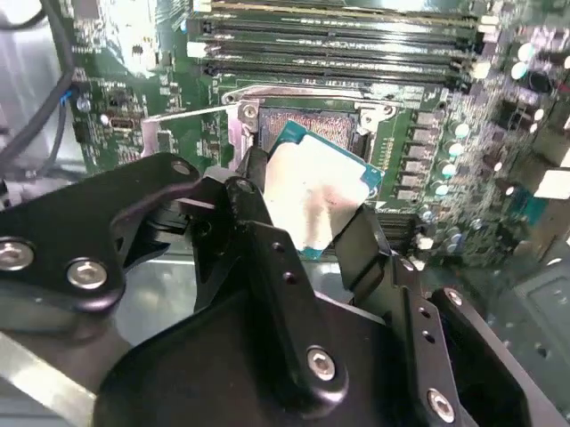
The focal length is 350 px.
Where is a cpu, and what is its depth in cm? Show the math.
Location: (316, 197)
Edges: (266, 165), (350, 217)
Span in the image = sqrt((350 - 266)^2 + (217 - 165)^2) = 99 px
Physical span: about 4.2 cm
Depth = focal length * physical span / span in the image = 350 * 4.2 / 99 = 14.8 cm
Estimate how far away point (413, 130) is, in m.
0.213
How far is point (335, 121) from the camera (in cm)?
21.3
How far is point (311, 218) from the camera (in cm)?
14.9
